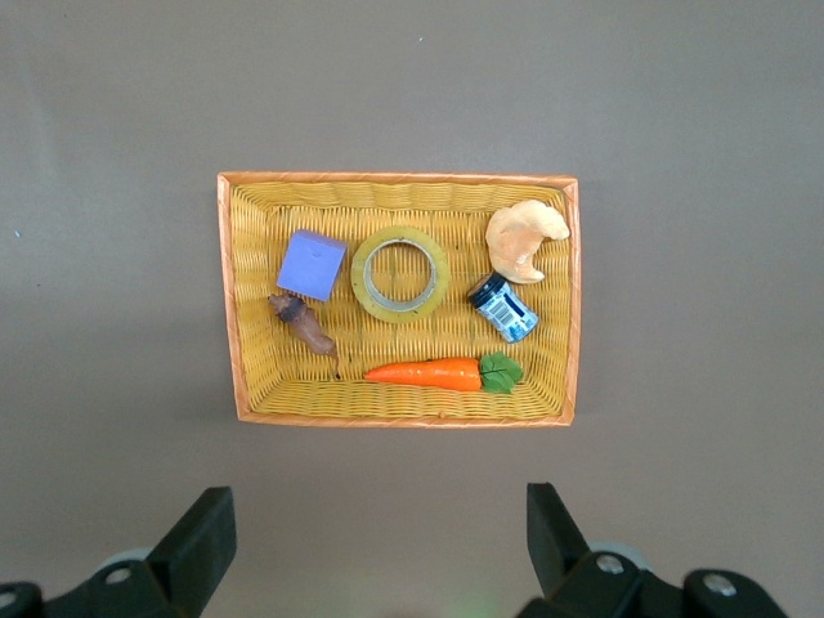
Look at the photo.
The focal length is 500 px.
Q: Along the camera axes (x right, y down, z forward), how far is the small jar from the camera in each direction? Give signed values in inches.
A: (3.6, -0.7, 22.7)
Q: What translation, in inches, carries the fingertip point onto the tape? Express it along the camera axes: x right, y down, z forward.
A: (-0.8, -2.4, 16.5)
